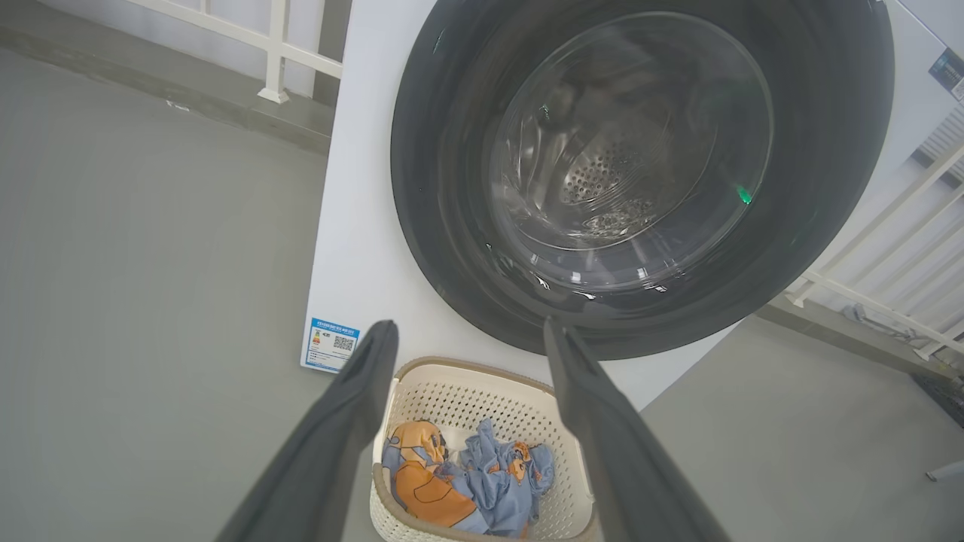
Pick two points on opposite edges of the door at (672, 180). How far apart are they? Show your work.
True size ≈ 46.2 cm
Opposite edges: (391, 180), (870, 180)
Apparent size = 870 − 391 = 479 px
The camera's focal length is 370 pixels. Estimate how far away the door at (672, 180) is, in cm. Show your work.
Distance = focal length × true size ÷ apparent size = 370 × 46.2 ÷ 479 = 35.7 cm
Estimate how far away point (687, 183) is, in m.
0.435
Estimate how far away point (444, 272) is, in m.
0.420
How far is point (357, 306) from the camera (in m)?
0.487
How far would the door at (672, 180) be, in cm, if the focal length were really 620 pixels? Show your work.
Distance = focal length × true size ÷ apparent size = 620 × 46.2 ÷ 479 = 59.8 cm
